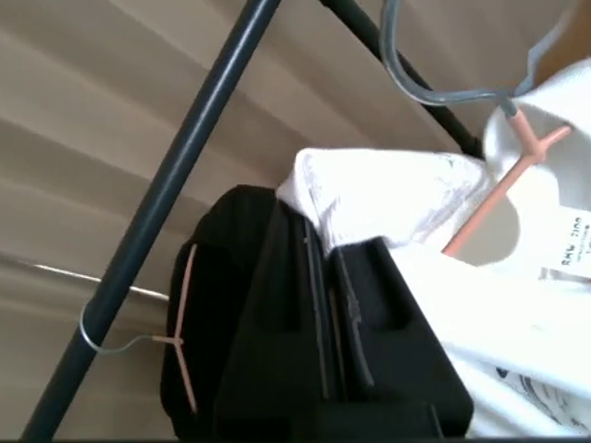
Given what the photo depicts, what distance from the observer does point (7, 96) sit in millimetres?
489

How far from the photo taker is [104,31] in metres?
0.531

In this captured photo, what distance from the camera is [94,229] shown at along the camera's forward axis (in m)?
0.602

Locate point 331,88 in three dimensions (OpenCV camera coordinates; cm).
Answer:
(6.9, -25.7, 81.5)

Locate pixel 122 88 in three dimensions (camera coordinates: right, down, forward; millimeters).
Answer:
(-236, -181, 563)

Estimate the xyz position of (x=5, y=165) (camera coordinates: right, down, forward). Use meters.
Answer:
(-0.361, -0.070, 0.509)

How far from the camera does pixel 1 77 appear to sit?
1.589 feet

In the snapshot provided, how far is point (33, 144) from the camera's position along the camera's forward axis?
51.8 centimetres

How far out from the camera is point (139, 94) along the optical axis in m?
0.578

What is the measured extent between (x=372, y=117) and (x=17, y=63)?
668 millimetres

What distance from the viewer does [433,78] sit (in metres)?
1.011

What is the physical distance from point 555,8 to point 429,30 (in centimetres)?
59.9

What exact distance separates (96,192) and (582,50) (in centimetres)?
142.2

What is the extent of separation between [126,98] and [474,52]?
2.959 ft

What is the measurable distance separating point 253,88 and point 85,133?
27.9 cm

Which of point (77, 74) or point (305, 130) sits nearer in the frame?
point (77, 74)

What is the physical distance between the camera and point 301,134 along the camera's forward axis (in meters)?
0.793

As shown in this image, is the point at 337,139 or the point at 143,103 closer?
the point at 143,103

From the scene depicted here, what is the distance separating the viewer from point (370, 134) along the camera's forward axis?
953mm

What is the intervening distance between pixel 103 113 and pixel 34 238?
0.196m

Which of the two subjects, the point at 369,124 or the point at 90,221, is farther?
the point at 369,124
